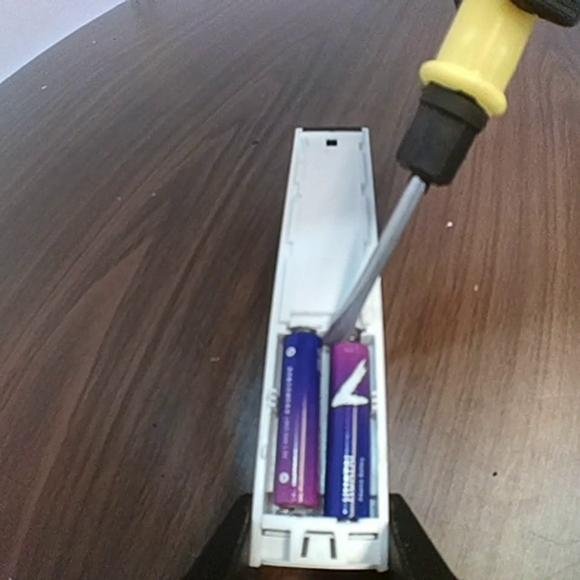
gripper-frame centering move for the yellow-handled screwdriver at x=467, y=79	2.7 centimeters to the right, then 9.8 centimeters up
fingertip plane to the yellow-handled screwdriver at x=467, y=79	1.3 centimeters
